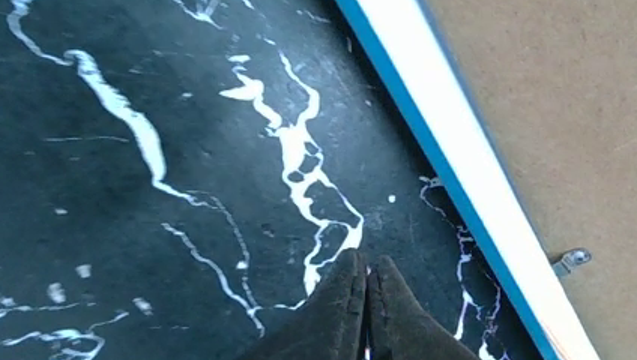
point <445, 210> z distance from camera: 10.1 inches.
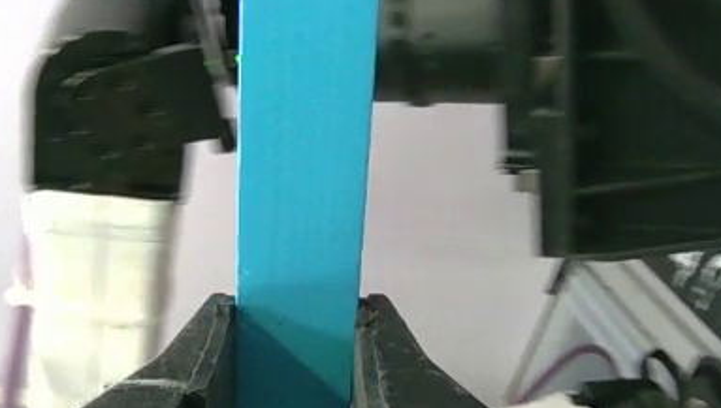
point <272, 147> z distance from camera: 4.9 inches.
